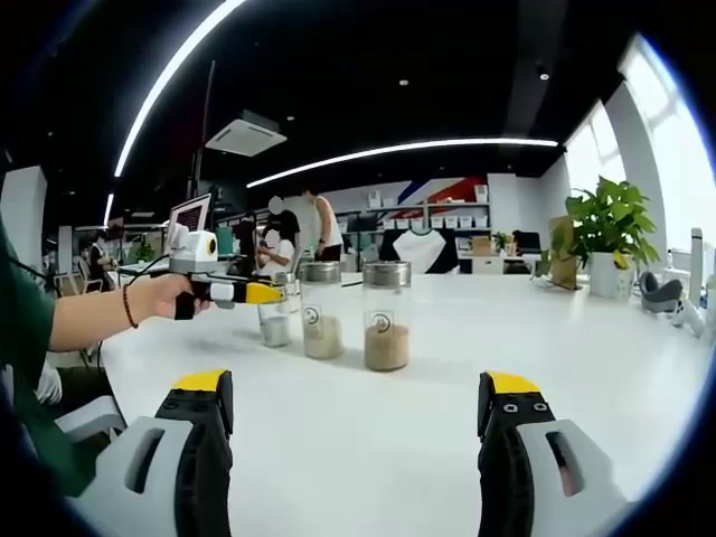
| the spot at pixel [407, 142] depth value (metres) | 3.45 |
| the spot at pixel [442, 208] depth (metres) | 4.59 |
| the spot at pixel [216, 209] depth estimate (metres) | 1.78 |
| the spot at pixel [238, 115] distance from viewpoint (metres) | 2.15 |
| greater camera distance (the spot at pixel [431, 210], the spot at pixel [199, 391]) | spot at pixel [431, 210] |
